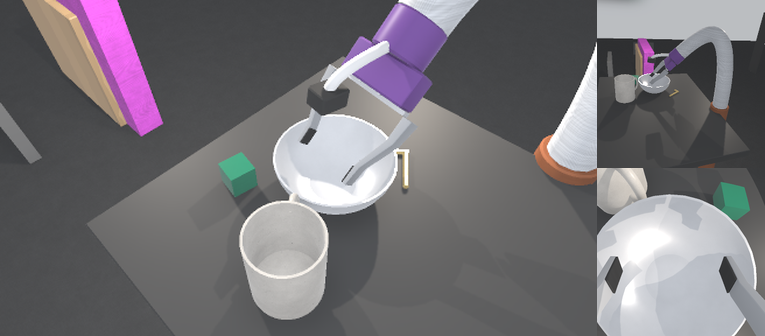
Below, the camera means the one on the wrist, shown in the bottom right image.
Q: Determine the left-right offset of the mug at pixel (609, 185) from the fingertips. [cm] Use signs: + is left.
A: +6.6
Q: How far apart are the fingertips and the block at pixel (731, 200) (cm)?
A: 11.3
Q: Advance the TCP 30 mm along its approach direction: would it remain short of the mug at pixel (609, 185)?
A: Yes.
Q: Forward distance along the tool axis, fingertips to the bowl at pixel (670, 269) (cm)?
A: 3.9
